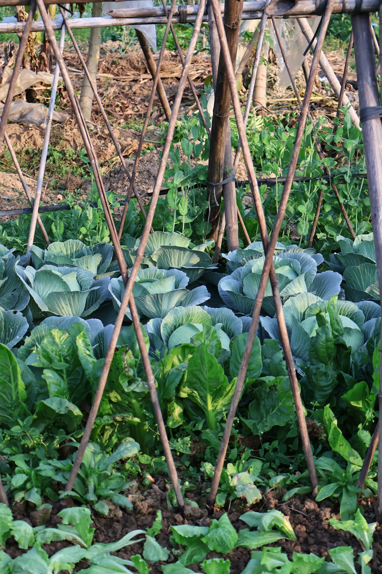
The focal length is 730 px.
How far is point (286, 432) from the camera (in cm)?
255.1
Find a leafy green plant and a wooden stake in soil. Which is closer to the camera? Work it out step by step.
Leafy green plant: pixel (287, 276), depth ≈ 291.9 cm
Wooden stake in soil: pixel (316, 148), depth ≈ 377.6 cm
Depths: 291.9 < 377.6
Closer to the camera: leafy green plant
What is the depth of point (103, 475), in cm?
238.0
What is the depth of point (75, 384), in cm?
255.3
